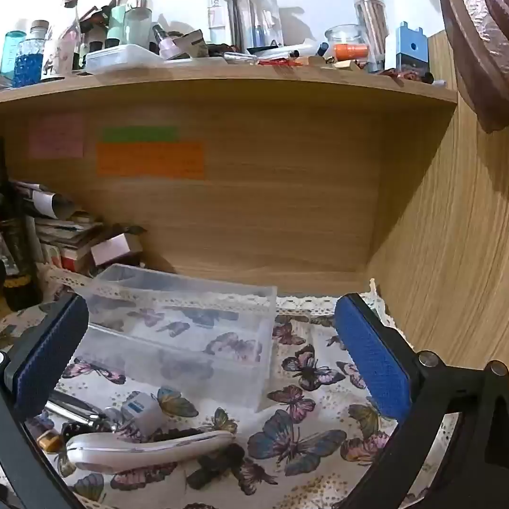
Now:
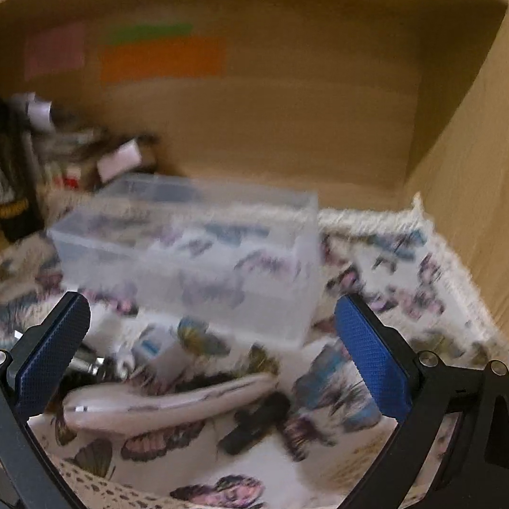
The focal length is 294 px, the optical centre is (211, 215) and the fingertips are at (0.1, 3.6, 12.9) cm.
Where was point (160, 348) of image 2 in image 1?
[143, 408]
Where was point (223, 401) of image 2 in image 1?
[191, 448]
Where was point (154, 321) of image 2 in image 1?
[138, 388]
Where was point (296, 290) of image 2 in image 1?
[256, 367]
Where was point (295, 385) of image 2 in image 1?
[249, 440]
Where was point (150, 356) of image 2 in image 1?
[135, 413]
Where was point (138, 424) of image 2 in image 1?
[125, 462]
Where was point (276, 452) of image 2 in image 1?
[231, 488]
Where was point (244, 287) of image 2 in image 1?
[213, 363]
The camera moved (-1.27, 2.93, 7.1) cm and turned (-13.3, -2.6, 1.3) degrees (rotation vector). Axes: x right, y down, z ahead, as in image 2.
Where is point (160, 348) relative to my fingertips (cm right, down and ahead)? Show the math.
In image 1: (143, 408)
Lens distortion: too large to triangulate
Depth ~ 19.2 cm
Right of the camera ~ -3.6 cm
Down from the camera ~ 9.5 cm
Offset = (right, down, depth) - fingertips = (-3.6, 9.5, 19.2) - (0.1, 3.6, 12.9) = (-3.7, 5.9, 6.3) cm
Would closing now pinch that exact spot? no
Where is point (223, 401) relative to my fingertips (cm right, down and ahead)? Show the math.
In image 1: (191, 448)
Lens distortion: too large to triangulate
Depth ~ 16.5 cm
Right of the camera ~ 0.8 cm
Down from the camera ~ 12.3 cm
Offset = (right, down, depth) - fingertips = (0.8, 12.3, 16.5) - (0.1, 3.6, 12.9) = (0.7, 8.7, 3.6) cm
Would closing now pinch that exact spot? no
